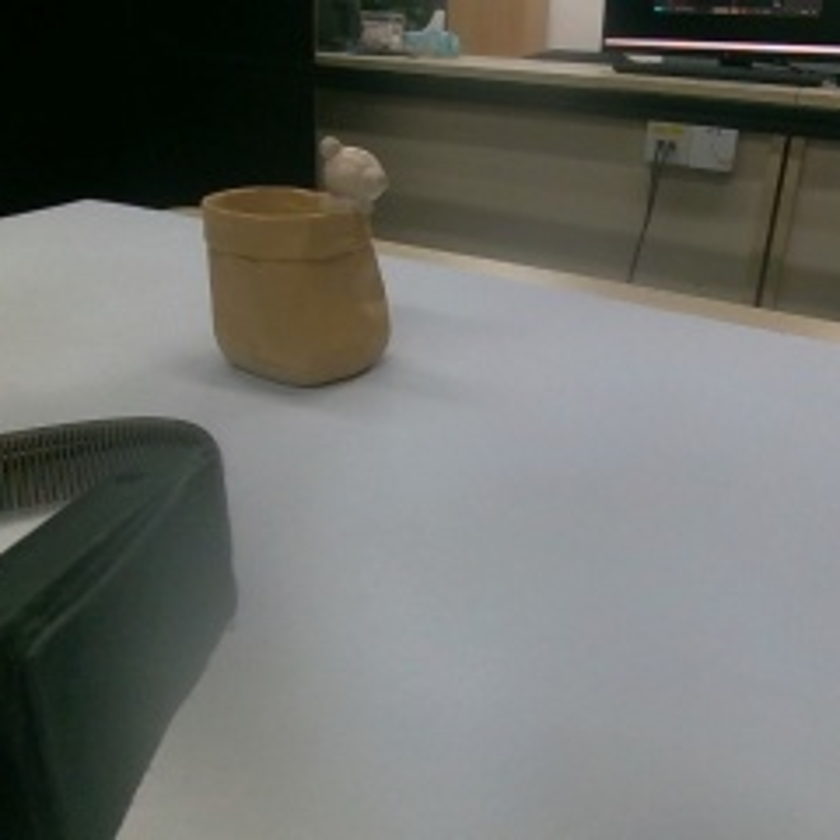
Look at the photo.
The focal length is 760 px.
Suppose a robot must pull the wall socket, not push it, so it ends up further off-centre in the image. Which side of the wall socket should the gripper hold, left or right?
right
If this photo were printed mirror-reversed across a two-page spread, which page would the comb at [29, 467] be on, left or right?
right
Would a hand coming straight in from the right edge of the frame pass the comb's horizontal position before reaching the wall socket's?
no
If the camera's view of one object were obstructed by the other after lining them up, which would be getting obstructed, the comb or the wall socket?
the wall socket
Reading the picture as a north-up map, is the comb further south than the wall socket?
yes
